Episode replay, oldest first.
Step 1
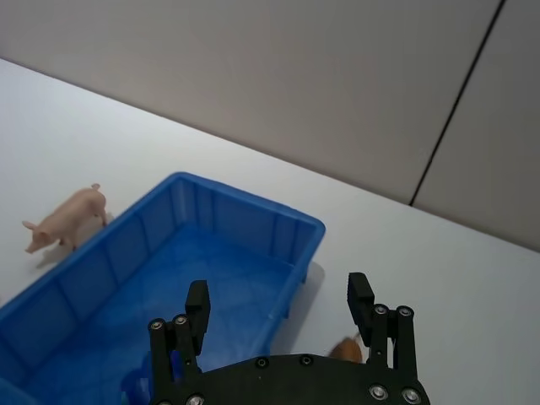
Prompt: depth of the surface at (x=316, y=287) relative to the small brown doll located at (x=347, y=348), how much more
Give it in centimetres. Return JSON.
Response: {"answer_cm": 10.0}

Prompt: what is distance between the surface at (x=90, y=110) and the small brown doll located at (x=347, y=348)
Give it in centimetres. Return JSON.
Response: {"answer_cm": 58.4}

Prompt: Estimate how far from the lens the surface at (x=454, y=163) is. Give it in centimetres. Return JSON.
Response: {"answer_cm": 41.8}

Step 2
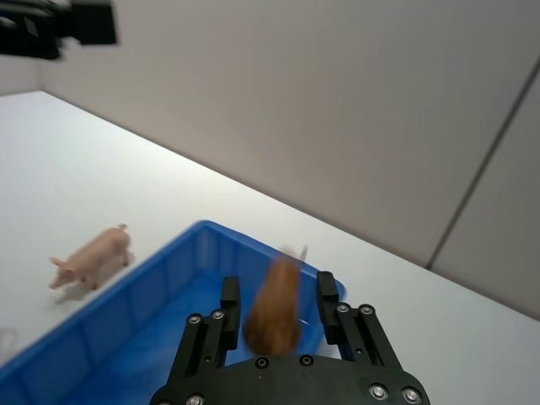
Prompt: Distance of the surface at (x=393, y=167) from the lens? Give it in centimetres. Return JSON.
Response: {"answer_cm": 44.4}

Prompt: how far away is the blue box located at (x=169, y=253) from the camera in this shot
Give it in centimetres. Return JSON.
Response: {"answer_cm": 32.8}

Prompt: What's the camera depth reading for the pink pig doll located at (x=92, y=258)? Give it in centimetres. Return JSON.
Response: {"answer_cm": 35.7}

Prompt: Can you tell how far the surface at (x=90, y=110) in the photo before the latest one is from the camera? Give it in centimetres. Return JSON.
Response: {"answer_cm": 59.6}

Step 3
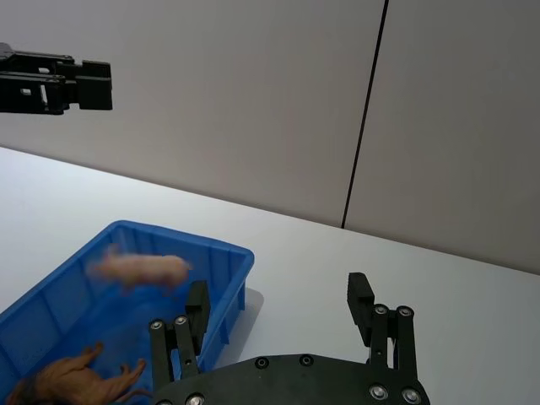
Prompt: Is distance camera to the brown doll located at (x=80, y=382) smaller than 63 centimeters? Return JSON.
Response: {"answer": true}

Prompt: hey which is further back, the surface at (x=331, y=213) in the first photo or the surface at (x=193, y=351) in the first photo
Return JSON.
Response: {"answer": "surface at (x=331, y=213) in the first photo"}

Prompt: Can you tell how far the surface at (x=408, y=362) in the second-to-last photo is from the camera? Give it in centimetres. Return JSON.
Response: {"answer_cm": 34.5}

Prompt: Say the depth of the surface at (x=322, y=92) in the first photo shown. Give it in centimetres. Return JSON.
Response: {"answer_cm": 45.3}

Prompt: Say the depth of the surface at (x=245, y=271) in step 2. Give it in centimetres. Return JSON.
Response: {"answer_cm": 37.3}

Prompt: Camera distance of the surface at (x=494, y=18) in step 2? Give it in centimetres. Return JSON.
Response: {"answer_cm": 32.9}

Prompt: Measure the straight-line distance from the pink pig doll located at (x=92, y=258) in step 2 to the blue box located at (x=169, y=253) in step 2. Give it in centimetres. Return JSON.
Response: {"answer_cm": 9.7}

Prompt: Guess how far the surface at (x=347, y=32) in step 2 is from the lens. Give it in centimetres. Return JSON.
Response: {"answer_cm": 40.7}

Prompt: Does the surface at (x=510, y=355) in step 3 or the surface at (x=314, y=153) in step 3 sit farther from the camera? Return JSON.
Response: {"answer": "surface at (x=314, y=153) in step 3"}

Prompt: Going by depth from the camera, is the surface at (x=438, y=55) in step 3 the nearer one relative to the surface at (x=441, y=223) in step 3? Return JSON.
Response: {"answer": true}

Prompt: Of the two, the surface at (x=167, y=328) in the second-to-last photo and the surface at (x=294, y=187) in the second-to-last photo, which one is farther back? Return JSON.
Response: {"answer": "surface at (x=294, y=187) in the second-to-last photo"}

